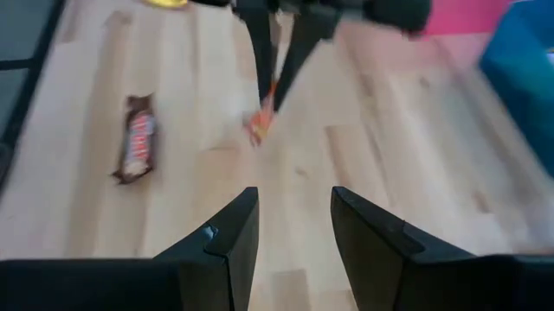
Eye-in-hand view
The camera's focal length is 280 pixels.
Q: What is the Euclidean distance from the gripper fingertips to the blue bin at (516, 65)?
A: Around 30.6 cm, I'd say.
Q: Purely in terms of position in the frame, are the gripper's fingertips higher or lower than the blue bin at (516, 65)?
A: The gripper's fingertips are lower in the frame.
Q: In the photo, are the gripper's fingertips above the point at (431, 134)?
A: No.
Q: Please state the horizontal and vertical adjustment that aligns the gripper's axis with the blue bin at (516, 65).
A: You'd move 23.0 cm to the right and 4.1 cm up.
